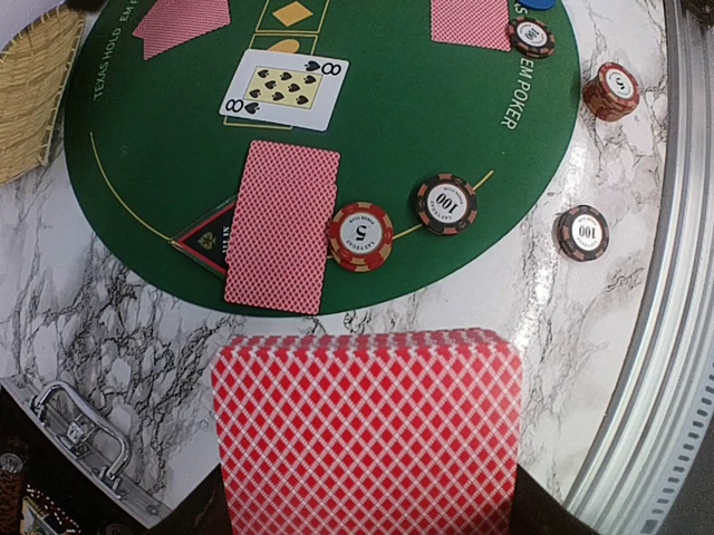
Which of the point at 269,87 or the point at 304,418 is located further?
the point at 269,87

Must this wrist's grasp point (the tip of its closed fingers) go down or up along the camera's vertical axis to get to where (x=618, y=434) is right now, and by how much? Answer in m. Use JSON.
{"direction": "down", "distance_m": 0.071}

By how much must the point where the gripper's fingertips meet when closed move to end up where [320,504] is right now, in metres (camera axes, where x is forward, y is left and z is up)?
(-0.029, 0.009, 0.009)

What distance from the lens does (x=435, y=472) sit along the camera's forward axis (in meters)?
0.064

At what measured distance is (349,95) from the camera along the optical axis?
252mm

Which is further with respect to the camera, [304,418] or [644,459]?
[644,459]

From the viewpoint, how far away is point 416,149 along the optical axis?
9.74 inches

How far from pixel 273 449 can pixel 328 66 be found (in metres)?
0.269

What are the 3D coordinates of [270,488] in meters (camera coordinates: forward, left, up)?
(0.064, 0.018, -0.042)

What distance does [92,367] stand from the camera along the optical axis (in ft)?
0.828

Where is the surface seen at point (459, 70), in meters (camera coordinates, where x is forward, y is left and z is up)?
(0.250, -0.072, 0.154)

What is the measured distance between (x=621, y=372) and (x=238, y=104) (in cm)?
35.7

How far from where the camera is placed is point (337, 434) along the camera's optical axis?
64 mm

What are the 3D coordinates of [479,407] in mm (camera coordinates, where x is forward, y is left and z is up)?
(65, -21, -25)

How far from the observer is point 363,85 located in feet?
0.828

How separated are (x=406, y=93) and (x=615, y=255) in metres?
0.196

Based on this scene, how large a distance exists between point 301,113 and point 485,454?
0.251 metres

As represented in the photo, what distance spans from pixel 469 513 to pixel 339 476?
0.091ft

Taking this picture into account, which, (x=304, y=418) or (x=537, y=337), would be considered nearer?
(x=304, y=418)

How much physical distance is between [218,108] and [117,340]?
0.652 ft

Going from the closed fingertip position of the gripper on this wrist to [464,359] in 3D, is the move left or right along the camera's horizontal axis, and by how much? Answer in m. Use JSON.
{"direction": "right", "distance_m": 0.017}

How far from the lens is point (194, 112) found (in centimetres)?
25.8

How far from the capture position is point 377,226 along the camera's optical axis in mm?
236

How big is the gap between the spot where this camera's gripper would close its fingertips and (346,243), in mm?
161

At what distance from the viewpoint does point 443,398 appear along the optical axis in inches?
2.55
